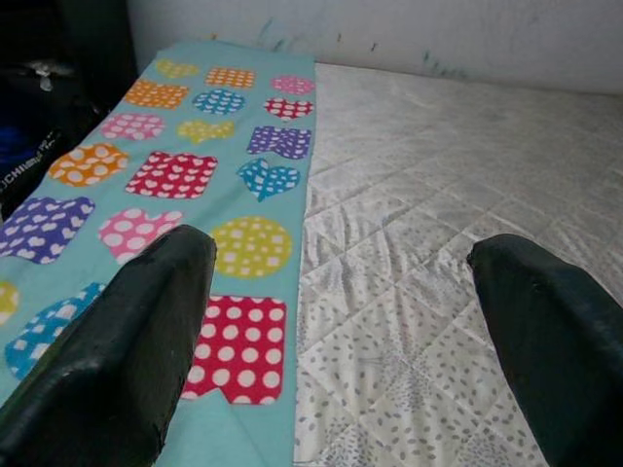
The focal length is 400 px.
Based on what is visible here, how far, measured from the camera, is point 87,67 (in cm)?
107.0

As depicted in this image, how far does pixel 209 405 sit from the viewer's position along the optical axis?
43.0 cm

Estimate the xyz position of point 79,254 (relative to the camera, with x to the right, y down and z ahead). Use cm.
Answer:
(-33.4, 3.3, 57.1)

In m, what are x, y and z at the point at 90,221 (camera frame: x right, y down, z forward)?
(-0.349, -0.016, 0.624)

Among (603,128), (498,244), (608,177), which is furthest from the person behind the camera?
(603,128)

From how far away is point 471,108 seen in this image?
3.933 feet

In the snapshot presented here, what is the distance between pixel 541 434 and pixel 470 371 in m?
0.48

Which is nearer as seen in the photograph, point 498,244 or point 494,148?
point 498,244

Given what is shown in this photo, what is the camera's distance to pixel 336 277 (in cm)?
60.4

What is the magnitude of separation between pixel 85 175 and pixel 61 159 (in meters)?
0.06

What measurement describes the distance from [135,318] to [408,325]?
529 mm

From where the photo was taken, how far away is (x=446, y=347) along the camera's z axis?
20.80 inches

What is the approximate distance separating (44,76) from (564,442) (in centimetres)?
132.2

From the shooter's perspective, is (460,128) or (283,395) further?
(460,128)

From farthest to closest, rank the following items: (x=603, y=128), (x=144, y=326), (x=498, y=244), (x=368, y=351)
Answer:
(x=603, y=128) → (x=368, y=351) → (x=498, y=244) → (x=144, y=326)

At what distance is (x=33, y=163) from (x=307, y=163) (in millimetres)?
858

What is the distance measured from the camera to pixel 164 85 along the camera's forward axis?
40.79 inches

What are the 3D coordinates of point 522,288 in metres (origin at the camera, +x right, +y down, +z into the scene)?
(0.042, 0.012, 0.080)

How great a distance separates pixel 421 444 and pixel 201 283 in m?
0.43

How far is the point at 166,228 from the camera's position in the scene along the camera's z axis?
633 millimetres

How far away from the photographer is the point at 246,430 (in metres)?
0.42

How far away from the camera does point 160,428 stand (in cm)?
7.3
